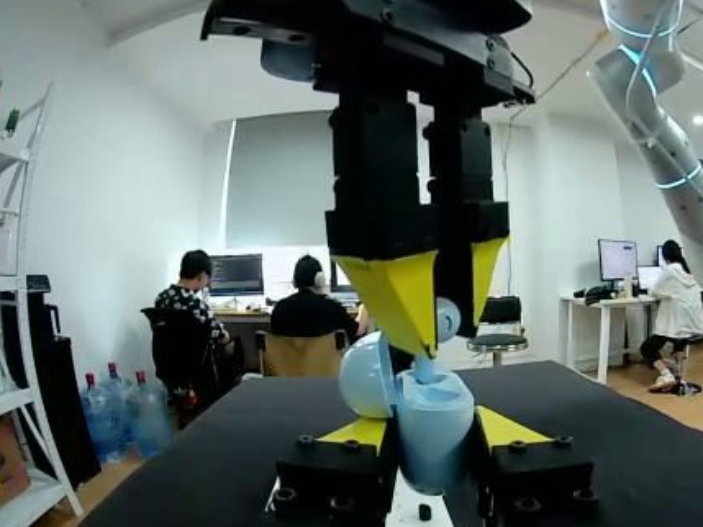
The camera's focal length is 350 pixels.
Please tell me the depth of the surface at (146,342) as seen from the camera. ~2.24 m.
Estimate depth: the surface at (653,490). ~0.17 m.
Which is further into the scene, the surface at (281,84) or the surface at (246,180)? The surface at (246,180).
